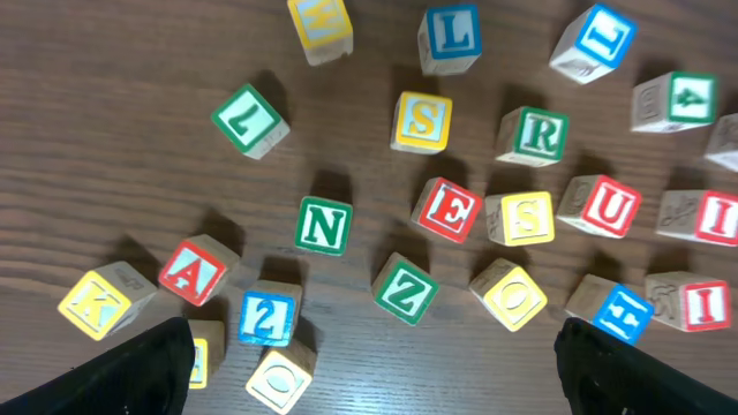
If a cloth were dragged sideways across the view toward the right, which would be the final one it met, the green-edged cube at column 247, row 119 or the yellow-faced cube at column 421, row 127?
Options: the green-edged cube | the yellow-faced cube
the yellow-faced cube
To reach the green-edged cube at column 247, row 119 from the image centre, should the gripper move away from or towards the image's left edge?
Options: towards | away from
towards
